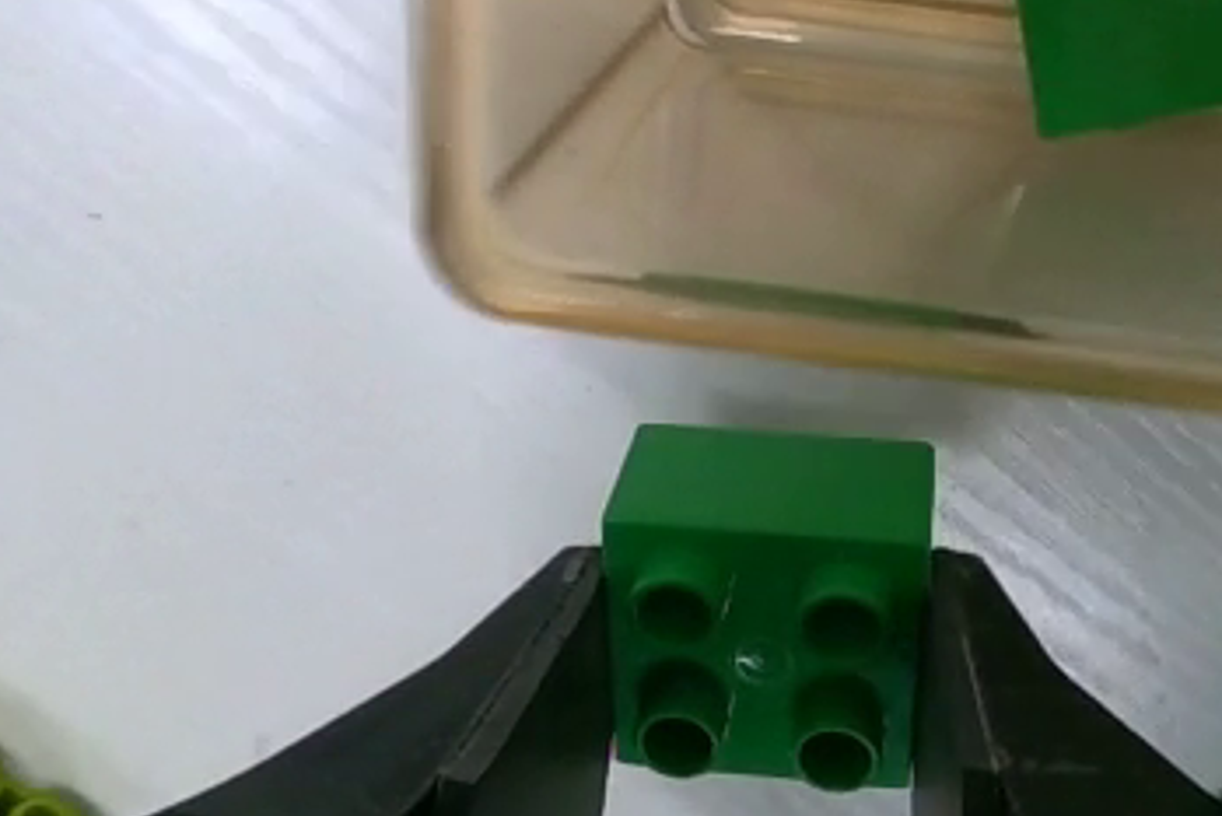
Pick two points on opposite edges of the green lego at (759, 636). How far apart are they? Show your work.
True span ≈ 3.5 cm
Edges: (750, 770), (774, 435)
Span in pixels = √((774 - 750)² + (770 - 435)²) = 336 px
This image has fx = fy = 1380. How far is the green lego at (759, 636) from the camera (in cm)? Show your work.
Depth = focal length × true span / span in pixels = 1380 × 3.5 / 336 = 14.4 cm
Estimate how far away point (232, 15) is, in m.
0.149
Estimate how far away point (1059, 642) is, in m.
0.175
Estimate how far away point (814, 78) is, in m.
0.145
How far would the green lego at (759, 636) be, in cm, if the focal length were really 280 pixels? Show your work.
Depth = focal length × true span / span in pixels = 280 × 3.5 / 336 = 2.9 cm
